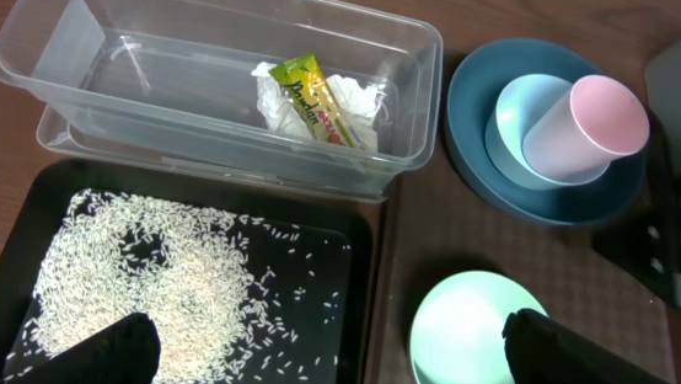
Q1. How far from the spot at x=216, y=315 is the spot at x=357, y=83? [centimeters]
A1. about 23.9 centimetres

Q2. What's the distance from my viewpoint to the spot at x=216, y=315? [centimeters]
A2. about 32.1 centimetres

Q3. Depth estimate for the spot at x=357, y=83, please. [centimeters]
A3. about 37.3 centimetres

